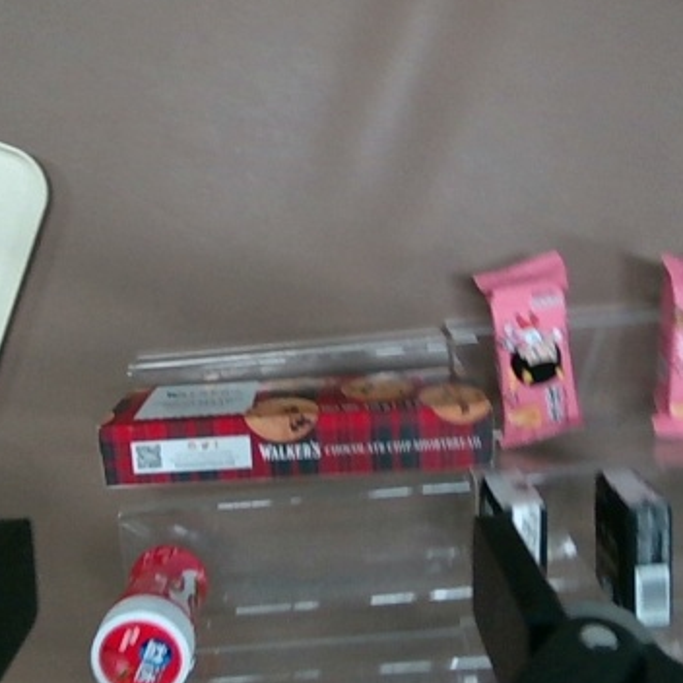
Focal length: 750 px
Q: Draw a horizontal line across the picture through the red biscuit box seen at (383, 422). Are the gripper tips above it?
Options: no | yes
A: no
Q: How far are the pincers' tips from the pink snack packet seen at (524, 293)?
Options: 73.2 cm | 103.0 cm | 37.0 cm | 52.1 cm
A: 37.0 cm
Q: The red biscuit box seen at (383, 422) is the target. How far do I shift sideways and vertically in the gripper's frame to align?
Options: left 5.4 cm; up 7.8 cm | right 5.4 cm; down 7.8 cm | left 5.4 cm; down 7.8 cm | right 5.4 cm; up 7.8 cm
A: right 5.4 cm; down 7.8 cm
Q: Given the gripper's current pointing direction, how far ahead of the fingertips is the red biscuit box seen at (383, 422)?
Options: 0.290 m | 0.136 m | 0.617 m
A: 0.290 m
